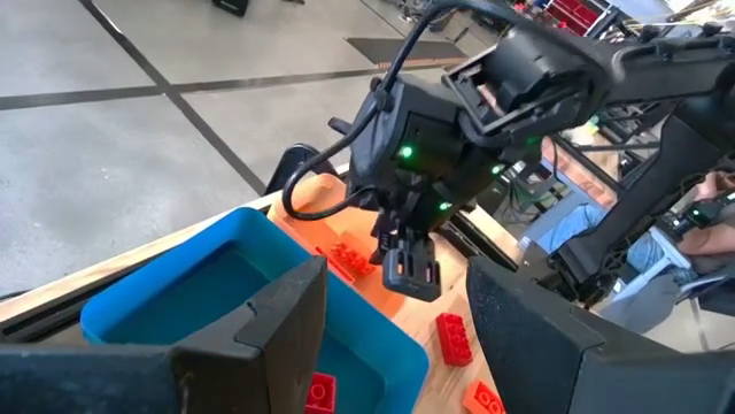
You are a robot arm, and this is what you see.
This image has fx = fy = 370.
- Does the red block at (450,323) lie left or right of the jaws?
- Right
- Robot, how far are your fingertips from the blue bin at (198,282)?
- 33.6 cm
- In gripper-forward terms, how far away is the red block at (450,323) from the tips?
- 32.3 cm
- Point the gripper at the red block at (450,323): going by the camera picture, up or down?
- Down
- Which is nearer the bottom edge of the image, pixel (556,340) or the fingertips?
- Pixel (556,340)
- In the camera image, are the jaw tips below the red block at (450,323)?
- No
